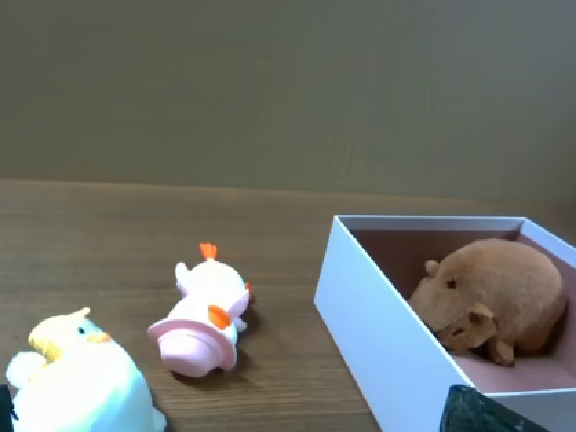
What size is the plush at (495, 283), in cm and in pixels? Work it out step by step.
Actual span ≈ 9.5 cm
Edges: (466, 350), (514, 242)
Apparent span = √((514 - 466)² + (350 - 242)²) = 118 px
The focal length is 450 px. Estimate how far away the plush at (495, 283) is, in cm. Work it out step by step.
Distance = focal length · actual span / apparent span = 450 · 9.5 / 118 = 36.2 cm
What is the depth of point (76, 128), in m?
0.570
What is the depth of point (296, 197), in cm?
62.8
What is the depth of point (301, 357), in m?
0.354
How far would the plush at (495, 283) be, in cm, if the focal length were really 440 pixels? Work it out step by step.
Distance = focal length · actual span / apparent span = 440 · 9.5 / 118 = 35.4 cm
